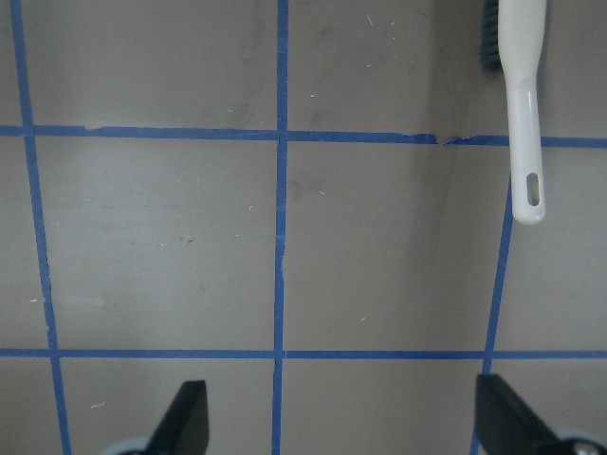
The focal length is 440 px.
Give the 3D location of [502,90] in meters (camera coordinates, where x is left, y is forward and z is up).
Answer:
(-0.192, 0.426, 0.135)

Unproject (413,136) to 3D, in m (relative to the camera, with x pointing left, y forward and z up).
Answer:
(-0.108, 0.435, 0.091)

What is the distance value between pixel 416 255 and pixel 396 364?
130 millimetres

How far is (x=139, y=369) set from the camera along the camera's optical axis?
488mm

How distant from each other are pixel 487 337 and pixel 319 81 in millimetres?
333

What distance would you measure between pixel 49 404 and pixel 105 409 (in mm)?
62

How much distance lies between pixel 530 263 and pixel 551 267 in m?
0.024

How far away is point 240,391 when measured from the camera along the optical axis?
1.638 ft

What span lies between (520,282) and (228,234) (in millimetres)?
318

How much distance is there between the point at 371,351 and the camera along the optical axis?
492 mm

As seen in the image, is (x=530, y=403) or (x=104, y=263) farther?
(x=530, y=403)

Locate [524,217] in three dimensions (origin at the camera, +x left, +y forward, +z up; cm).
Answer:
(-18.3, 36.7, 1.0)

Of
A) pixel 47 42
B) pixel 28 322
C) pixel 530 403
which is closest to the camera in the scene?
pixel 47 42

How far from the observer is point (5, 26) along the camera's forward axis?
39.7 cm

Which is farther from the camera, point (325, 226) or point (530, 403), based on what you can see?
point (530, 403)

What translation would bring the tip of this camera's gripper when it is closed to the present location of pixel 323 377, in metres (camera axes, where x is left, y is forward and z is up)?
(-0.010, 0.338, -0.110)

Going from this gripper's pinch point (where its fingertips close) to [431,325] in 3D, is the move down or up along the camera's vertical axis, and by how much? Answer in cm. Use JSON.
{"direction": "down", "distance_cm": 4.9}

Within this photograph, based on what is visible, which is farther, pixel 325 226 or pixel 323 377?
pixel 323 377

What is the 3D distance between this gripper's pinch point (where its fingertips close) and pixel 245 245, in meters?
0.308

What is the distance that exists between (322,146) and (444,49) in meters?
0.145

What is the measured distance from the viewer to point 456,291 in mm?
478

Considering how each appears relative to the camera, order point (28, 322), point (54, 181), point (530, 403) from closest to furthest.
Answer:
point (54, 181) → point (28, 322) → point (530, 403)

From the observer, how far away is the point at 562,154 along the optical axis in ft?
1.456

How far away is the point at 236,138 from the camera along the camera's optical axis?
0.430m

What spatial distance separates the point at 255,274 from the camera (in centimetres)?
46.5

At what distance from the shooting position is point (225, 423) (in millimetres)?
509

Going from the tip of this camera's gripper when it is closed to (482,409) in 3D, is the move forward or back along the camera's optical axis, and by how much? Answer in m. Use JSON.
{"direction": "back", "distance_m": 0.021}
